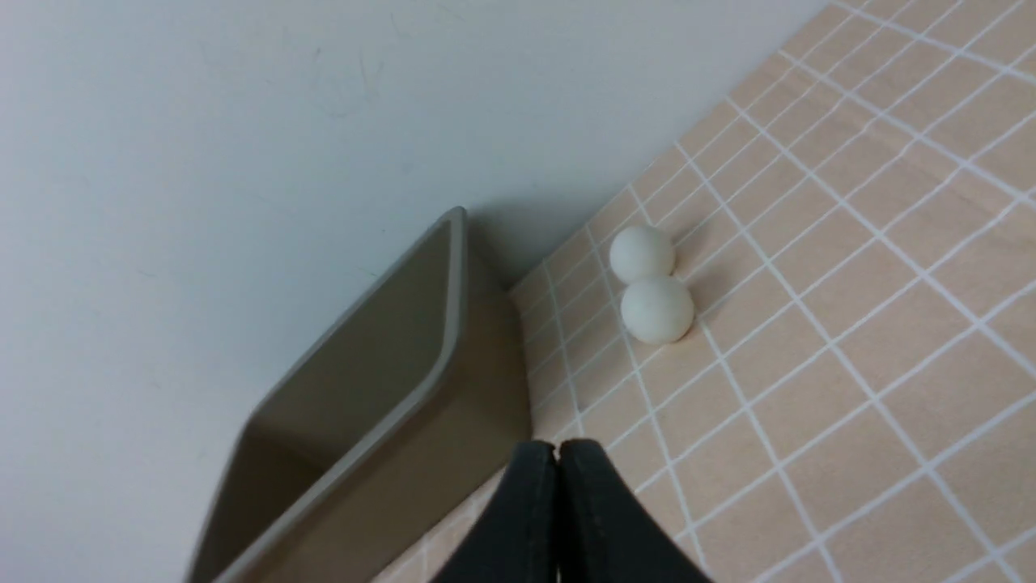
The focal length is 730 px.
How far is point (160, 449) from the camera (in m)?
0.73
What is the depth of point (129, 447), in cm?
72.3
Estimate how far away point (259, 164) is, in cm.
57.1
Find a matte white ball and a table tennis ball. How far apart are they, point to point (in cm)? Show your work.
Matte white ball: at (656, 298), depth: about 39.4 cm
Table tennis ball: at (642, 256), depth: about 43.8 cm
Offset in the image plane: about 2.6 cm
Depth offset = 43.8 - 39.4 = 4.4 cm
Straight-line distance = sqrt(offset in the image plane^2 + depth offset^2) = sqrt(2.6^2 + 4.4^2) = 5.1 cm
